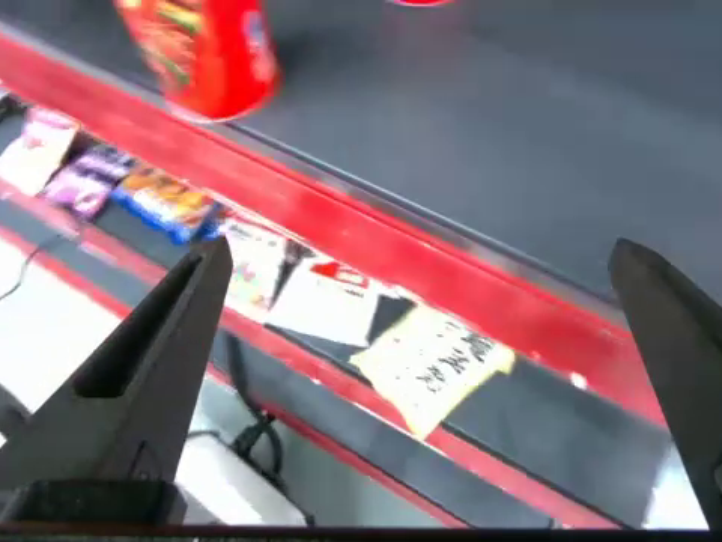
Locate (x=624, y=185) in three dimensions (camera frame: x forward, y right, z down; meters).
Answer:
(0.242, 0.132, -0.042)

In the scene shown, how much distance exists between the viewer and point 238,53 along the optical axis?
0.246m

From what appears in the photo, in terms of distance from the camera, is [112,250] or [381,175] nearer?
[381,175]

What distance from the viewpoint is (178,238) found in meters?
0.729

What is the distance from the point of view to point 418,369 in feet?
1.972

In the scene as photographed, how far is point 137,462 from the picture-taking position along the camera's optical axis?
3.02 inches

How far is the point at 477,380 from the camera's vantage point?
59.1cm

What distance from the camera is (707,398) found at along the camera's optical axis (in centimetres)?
8.3

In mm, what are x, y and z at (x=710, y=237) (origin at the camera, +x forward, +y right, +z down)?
(225, 164, -16)

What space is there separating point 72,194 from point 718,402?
0.878 meters

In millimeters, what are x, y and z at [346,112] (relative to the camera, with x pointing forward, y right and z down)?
(279, -8, -89)

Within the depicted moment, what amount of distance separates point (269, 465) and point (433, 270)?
2.932 ft

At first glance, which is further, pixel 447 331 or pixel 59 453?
pixel 447 331

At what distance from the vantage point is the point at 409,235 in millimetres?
241

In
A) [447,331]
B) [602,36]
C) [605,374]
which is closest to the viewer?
[605,374]

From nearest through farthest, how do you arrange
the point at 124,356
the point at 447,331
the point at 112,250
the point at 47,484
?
the point at 47,484 → the point at 124,356 → the point at 447,331 → the point at 112,250

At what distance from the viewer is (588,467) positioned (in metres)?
0.559

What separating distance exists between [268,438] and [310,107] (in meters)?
0.875

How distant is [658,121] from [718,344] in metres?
0.226

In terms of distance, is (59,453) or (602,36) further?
(602,36)

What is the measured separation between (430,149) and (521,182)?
0.164ft

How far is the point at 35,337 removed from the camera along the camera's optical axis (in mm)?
1200

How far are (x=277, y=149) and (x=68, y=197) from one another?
0.656 m
